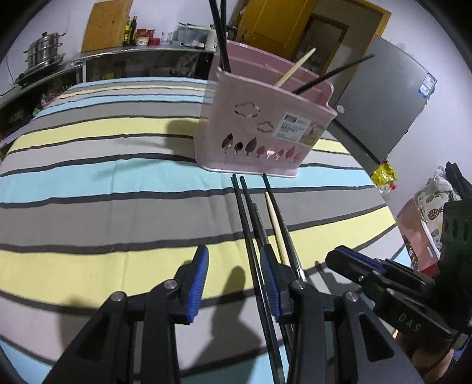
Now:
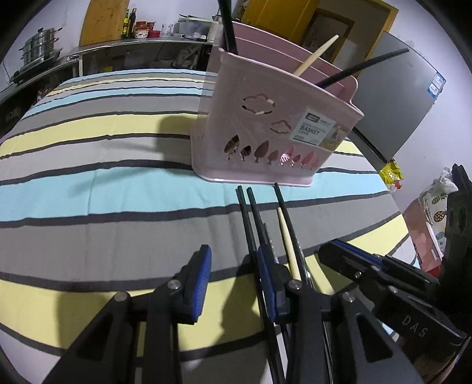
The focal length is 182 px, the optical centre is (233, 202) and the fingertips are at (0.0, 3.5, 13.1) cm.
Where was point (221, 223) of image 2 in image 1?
[219, 201]
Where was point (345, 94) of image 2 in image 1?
[323, 98]
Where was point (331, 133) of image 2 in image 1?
[308, 131]
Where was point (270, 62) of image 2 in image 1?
[256, 77]
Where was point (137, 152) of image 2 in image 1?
[151, 148]
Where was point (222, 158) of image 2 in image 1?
[219, 152]
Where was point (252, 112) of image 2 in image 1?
[242, 115]
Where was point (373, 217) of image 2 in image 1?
[356, 206]
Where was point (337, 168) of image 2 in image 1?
[322, 164]
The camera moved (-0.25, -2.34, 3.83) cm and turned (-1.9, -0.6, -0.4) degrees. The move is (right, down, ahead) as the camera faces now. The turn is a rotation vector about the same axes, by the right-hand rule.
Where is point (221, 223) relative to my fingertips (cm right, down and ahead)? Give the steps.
In image 1: (219, 201)
Lens distortion: small
Corrected for the turn = (219, 201) rotated by (1.9, 0.6, 0.4) degrees = (221, 195)
Disparity in y = 195 - 223 = -28 px
Pixels from centre = 195 - 202 = -7 px
Depth = (focal length * move down - pixels from centre * move ahead) / disparity = (182 * (-2.34) - (-7) * 3.83) / (-28) = (-425.88 - (-26.81)) / (-28) = -399.07 / (-28) = 14.3 cm
Right of the camera = (x - centre x) * depth / focal length = (221 - 233) * 14.3 / 182 = -0.9 cm
Down from the camera = (y - centre y) * depth / focal length = (223 - 202) * 14.3 / 182 = 1.7 cm
From the fingertips = (right, down, depth) - fingertips = (-0.9, 1.7, 14.3) - (0.0, 3.5, 13.1) = (-0.9, -1.8, 1.2) cm
Would closing now pinch that exact spot? no
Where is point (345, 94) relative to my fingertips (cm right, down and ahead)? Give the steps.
In image 1: (323, 98)
Lens distortion: too large to triangulate
Depth by eye ≈ 14.4 cm
Right of the camera ≈ 12.2 cm
Down from the camera ≈ -11.8 cm
From the fingertips = (right, down, depth) - fingertips = (12.2, -11.8, 14.4) - (0.0, 3.5, 13.1) = (12.2, -15.3, 1.3) cm
Would closing now pinch that exact spot? no
